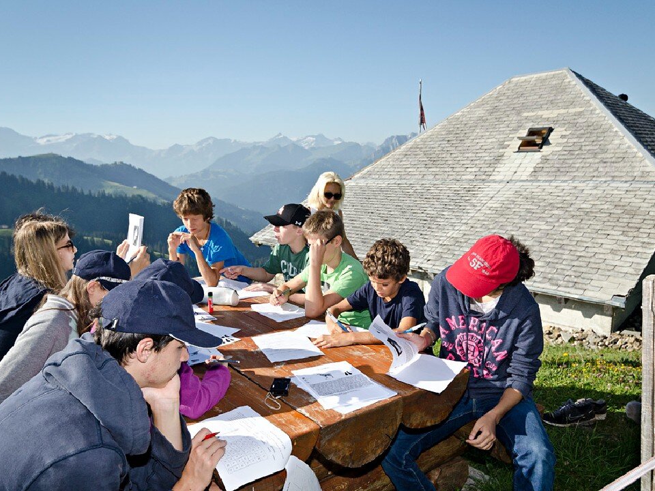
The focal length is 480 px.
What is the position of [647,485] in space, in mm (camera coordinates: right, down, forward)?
(1845, 1386, 2739)

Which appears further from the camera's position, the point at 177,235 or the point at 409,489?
the point at 177,235

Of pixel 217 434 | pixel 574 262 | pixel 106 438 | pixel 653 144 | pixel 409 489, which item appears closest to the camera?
pixel 106 438

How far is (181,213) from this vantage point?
5635 millimetres

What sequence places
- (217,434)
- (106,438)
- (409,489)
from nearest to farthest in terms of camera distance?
(106,438) → (217,434) → (409,489)

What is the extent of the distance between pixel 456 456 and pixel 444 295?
1.24 m

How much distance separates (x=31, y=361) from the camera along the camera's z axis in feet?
8.74

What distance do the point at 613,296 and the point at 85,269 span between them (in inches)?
464

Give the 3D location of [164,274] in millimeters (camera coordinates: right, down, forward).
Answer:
(-1074, 192, 3159)

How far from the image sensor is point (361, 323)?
4.52 meters

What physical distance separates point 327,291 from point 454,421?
1.72 metres

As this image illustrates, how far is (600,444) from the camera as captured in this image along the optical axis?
421 centimetres

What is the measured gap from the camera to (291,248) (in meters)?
5.61

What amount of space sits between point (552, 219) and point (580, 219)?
2.60 feet

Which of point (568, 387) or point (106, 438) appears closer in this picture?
point (106, 438)

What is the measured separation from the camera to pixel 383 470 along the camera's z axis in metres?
3.17

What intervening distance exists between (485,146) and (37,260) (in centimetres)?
1906

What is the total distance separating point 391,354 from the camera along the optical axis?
11.1ft

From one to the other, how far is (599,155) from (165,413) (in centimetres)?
1823

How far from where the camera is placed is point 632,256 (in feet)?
40.7

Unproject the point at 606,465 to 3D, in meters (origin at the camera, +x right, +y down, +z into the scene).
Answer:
(2.29, 1.81, 3.91)

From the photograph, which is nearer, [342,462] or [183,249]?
[342,462]

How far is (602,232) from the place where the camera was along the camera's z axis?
13682mm
